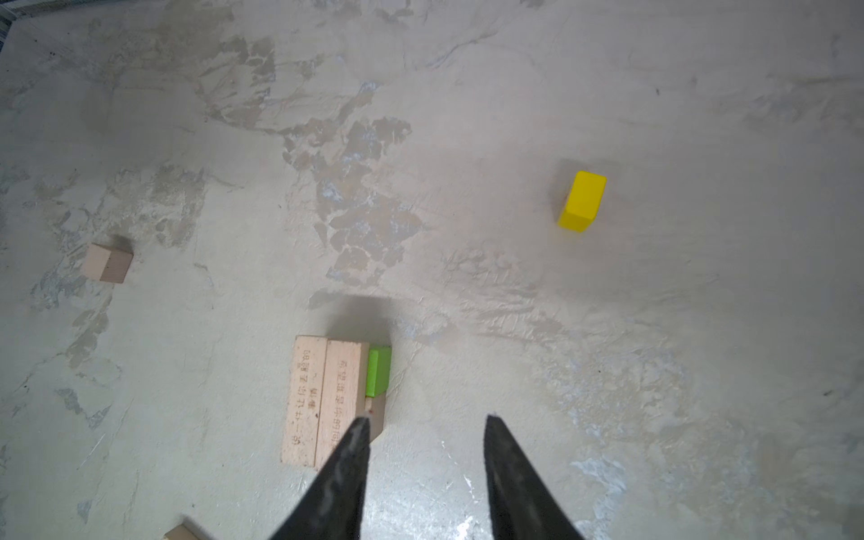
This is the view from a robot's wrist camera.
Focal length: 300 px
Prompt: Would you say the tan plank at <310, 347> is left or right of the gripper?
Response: left

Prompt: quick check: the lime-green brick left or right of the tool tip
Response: left

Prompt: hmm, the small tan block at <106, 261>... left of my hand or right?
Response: left

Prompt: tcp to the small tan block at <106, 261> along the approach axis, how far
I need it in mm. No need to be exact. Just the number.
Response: 203

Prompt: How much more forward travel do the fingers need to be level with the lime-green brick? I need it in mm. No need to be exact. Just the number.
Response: 103

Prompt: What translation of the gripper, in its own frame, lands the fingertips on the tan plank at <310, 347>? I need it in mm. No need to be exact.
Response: 76 to the left, 50 down, 98 forward

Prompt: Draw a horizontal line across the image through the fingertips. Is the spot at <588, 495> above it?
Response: no

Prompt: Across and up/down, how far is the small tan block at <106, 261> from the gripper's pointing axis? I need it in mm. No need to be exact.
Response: 304 to the left, 40 down

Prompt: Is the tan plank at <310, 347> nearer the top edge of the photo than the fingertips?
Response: yes

